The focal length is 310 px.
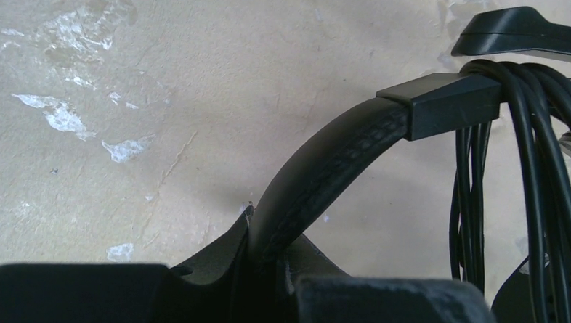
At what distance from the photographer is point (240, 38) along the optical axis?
208 mm

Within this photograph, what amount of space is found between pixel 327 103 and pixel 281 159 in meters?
0.056

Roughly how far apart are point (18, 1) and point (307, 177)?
7.56 inches

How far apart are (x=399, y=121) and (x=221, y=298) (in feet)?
0.196

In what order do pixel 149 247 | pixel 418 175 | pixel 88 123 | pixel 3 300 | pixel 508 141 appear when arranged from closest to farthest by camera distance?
pixel 3 300 < pixel 88 123 < pixel 149 247 < pixel 418 175 < pixel 508 141

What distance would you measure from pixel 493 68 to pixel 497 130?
0.898ft

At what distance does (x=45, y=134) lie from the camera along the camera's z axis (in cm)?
18.0

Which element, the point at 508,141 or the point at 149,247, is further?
the point at 508,141

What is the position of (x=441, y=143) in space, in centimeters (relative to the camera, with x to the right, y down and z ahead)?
(14.5, -1.7, 28.8)

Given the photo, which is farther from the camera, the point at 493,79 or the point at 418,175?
the point at 418,175

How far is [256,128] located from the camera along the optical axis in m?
0.223

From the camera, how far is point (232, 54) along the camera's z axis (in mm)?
209

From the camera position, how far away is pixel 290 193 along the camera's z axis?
8.4 centimetres

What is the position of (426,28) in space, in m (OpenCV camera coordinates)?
(0.118, -0.112, 0.260)

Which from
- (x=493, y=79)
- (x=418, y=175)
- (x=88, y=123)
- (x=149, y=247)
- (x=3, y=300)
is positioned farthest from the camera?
(x=418, y=175)

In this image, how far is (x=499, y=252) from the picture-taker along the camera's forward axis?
34.7 cm

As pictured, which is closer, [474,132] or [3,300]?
[3,300]

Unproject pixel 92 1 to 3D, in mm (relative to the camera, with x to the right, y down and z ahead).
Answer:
(-110, -91, 176)

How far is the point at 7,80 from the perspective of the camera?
0.556 ft

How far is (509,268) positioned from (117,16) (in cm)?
45.2

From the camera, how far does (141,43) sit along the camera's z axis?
189mm

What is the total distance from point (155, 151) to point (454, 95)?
17.8 centimetres

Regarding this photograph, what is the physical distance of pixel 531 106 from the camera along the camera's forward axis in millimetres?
84
